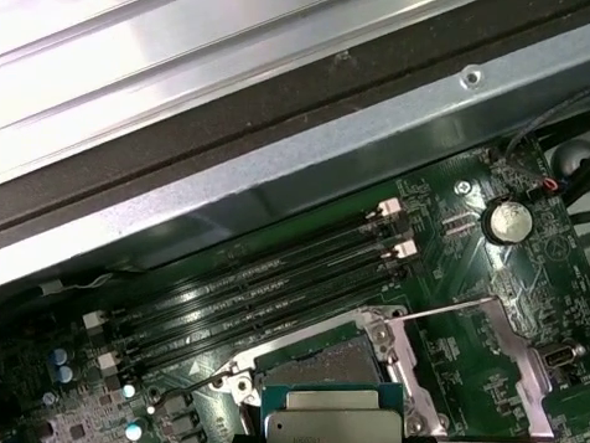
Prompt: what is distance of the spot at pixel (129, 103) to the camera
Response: Roughly 27.9 cm.

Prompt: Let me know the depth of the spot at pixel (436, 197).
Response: Roughly 24.2 cm.

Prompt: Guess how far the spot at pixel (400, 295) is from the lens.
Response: Roughly 23.8 cm.

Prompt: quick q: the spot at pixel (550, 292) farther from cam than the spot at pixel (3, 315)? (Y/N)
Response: Y.

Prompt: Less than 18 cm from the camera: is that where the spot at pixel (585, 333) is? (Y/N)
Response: N.

